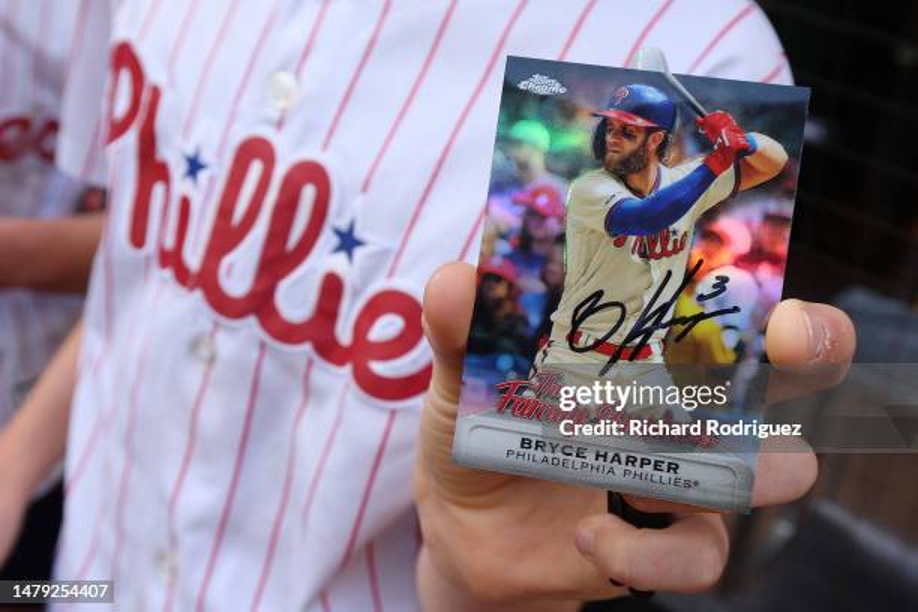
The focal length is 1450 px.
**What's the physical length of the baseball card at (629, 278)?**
8.9cm

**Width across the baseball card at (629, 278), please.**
6.3cm

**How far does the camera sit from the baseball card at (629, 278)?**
30.5cm

